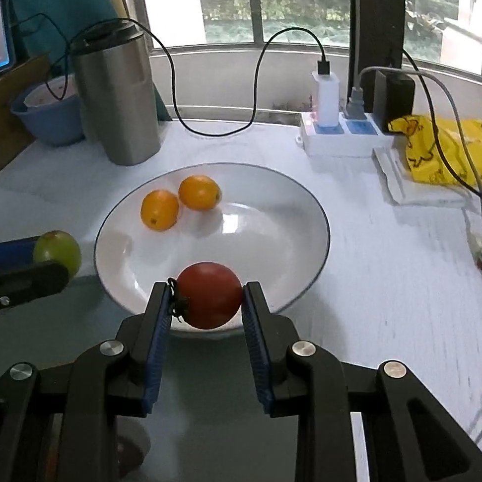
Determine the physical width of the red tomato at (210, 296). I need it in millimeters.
~21 mm
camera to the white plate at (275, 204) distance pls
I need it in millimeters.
~263 mm
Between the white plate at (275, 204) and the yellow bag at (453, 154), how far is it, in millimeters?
~182 mm
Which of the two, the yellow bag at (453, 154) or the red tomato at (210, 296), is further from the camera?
The yellow bag
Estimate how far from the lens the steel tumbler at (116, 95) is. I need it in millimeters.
~307 mm
